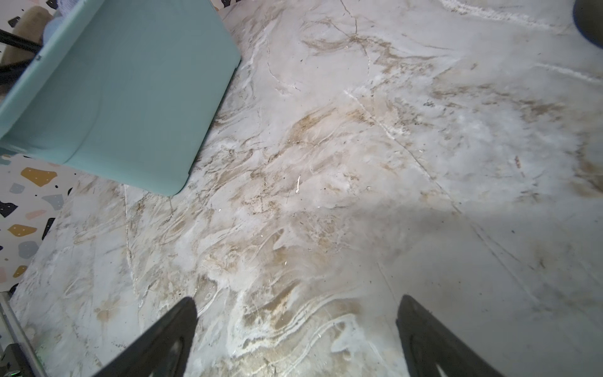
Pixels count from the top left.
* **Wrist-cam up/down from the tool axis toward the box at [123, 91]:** Up
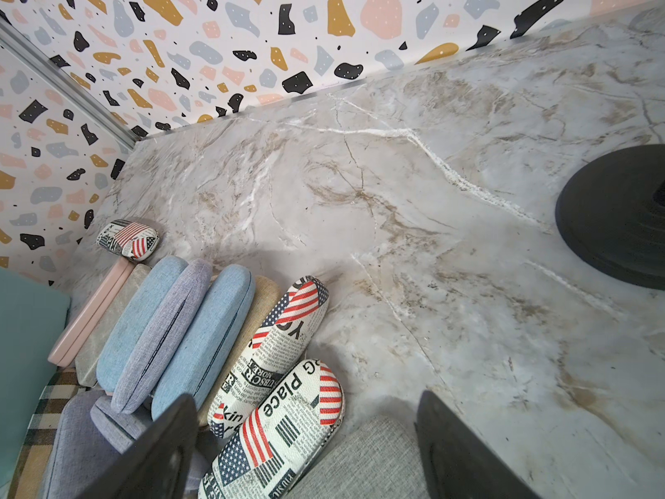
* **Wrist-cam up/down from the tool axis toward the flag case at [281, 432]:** Down
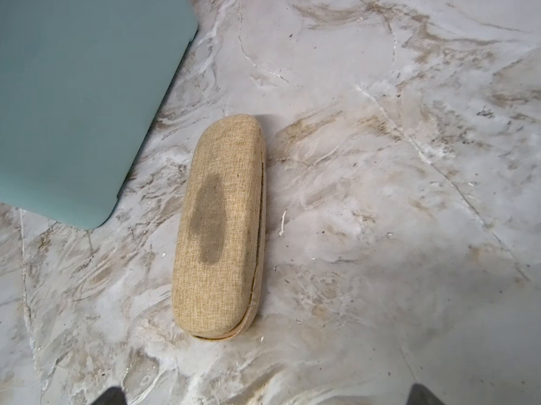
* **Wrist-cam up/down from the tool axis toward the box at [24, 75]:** Up
